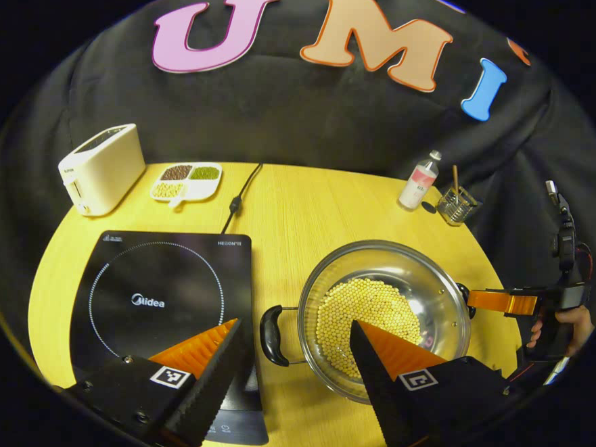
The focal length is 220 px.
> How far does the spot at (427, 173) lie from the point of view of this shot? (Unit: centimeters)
Approx. 43.4 cm
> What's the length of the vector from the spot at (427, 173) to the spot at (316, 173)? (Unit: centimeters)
Approx. 29.2 cm
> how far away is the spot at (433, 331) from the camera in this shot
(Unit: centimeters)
Approx. 24.9 cm
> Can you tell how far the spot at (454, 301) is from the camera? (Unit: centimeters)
Approx. 24.5 cm
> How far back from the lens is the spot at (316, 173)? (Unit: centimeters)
Approx. 57.8 cm
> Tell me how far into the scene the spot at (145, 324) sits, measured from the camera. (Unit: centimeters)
Approx. 17.9 cm
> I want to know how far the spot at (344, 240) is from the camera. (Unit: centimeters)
Approx. 40.9 cm
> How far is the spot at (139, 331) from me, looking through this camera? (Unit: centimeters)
Approx. 17.0 cm
